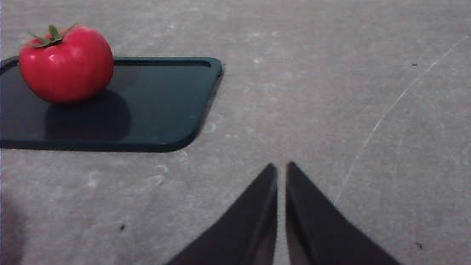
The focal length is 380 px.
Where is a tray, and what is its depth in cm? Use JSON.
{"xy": [163, 105], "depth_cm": 38.2}
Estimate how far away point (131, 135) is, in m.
0.340
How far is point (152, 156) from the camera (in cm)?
32.3
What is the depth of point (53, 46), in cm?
35.9
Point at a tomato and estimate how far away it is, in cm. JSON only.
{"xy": [67, 64], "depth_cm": 35.2}
